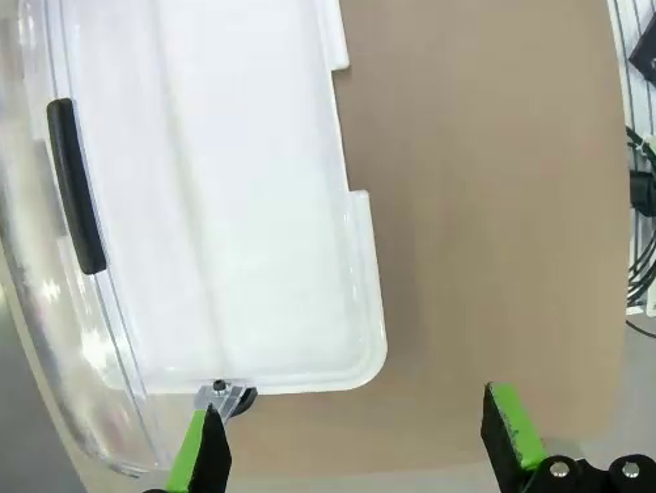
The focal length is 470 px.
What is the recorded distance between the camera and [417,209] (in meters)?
0.41

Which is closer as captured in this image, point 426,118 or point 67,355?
point 67,355

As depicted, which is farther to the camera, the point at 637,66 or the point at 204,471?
the point at 637,66

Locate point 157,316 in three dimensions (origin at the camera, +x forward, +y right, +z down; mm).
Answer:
(449, -169, 69)

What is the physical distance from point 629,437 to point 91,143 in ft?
3.67

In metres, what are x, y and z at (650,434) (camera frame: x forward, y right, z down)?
(0.839, 0.735, 0.412)

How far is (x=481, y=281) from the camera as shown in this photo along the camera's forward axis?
1.367ft

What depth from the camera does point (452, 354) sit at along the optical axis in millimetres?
438

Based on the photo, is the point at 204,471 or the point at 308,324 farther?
the point at 308,324

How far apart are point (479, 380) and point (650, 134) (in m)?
0.37

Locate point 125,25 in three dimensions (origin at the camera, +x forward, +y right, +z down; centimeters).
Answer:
(37.6, -18.3, -20.5)

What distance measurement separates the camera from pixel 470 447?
466 millimetres

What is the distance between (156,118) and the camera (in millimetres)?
397

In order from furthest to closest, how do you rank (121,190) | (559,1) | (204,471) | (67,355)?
(121,190), (559,1), (67,355), (204,471)

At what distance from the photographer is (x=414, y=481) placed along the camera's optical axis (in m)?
0.57

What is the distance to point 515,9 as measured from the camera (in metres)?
0.35

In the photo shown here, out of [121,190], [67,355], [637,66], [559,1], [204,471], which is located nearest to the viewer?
[204,471]

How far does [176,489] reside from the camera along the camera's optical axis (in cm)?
9.9

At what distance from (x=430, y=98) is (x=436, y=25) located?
64 mm

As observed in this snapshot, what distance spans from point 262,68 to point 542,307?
33.2 centimetres

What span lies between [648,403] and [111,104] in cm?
107.2

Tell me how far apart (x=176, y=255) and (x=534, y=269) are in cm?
33.3

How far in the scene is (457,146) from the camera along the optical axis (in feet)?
1.27
